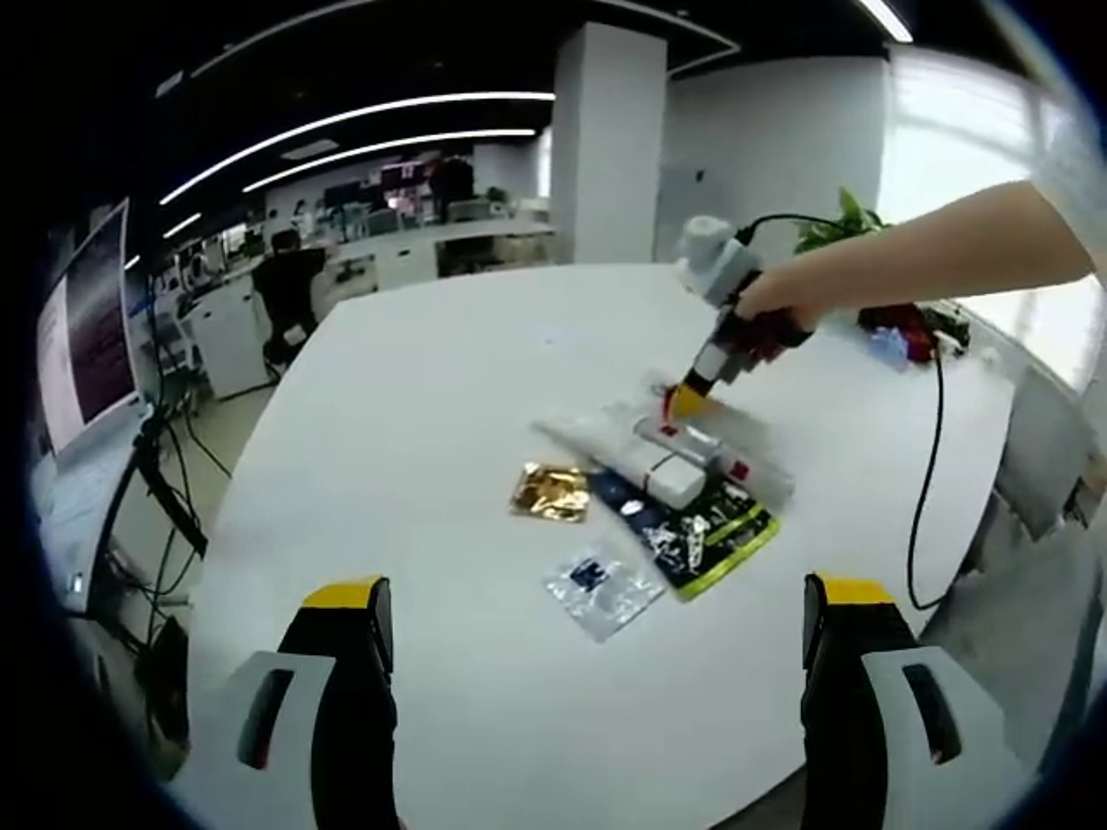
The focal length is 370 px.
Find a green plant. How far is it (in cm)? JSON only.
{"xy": [855, 223], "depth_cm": 69.2}
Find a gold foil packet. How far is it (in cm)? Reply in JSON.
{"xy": [550, 491], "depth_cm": 31.3}
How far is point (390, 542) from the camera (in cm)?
25.6
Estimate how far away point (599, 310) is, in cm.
70.9
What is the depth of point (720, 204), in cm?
254.1
